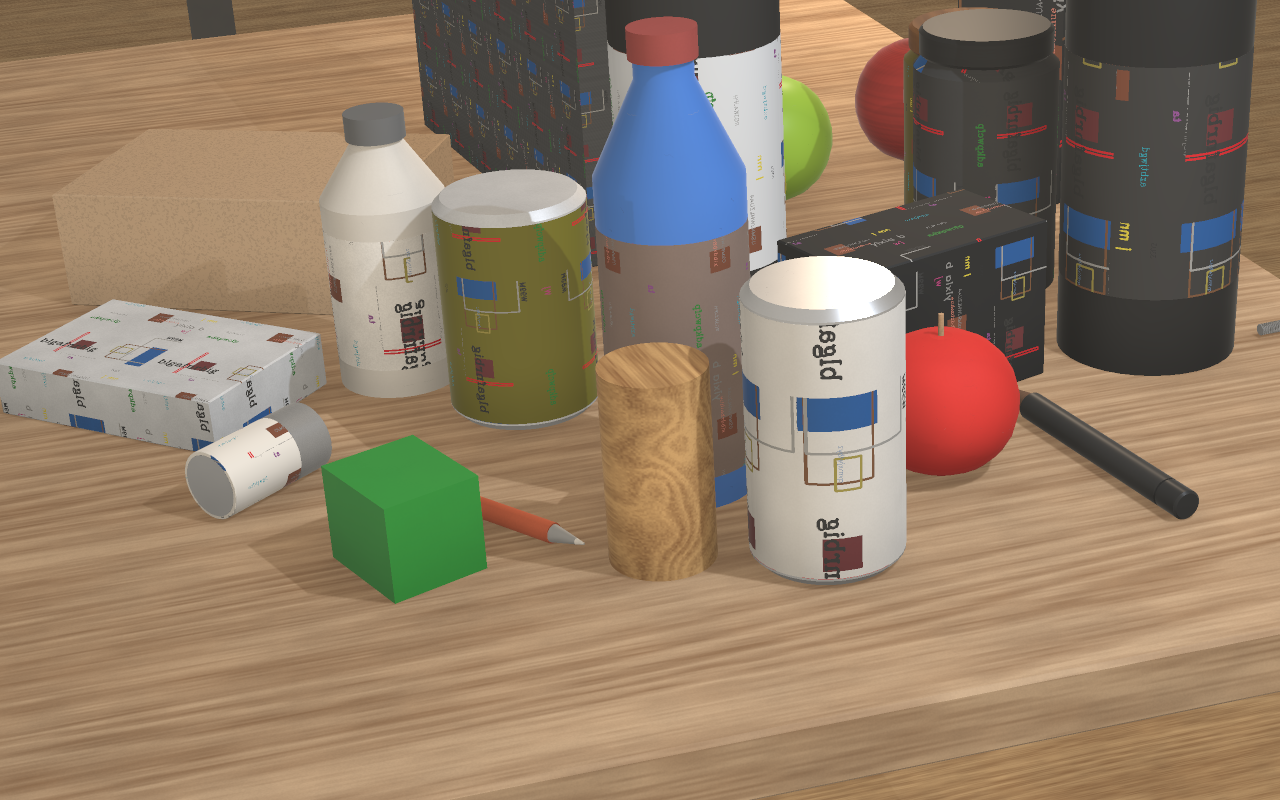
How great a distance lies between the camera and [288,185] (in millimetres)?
1158

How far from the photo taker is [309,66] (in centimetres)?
164.3

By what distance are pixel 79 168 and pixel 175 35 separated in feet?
11.377

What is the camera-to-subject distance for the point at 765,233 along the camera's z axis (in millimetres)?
1072

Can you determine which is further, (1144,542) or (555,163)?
(555,163)

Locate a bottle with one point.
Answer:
(383, 259)

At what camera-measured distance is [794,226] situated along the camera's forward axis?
1247mm

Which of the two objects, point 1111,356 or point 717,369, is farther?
point 1111,356

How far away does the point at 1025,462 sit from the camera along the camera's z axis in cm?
94.6

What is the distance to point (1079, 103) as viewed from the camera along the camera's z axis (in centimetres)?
99.3

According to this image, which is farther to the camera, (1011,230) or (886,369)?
(1011,230)

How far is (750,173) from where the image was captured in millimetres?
1053

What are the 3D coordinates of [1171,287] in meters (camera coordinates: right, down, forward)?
(0.256, -0.054, 1.004)

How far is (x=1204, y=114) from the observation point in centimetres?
97.0

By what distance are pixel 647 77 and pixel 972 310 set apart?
0.222 m

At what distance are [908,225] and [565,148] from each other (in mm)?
270

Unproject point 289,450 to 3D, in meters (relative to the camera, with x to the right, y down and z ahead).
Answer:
(-0.159, 0.023, 0.949)

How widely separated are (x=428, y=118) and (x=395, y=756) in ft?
2.558
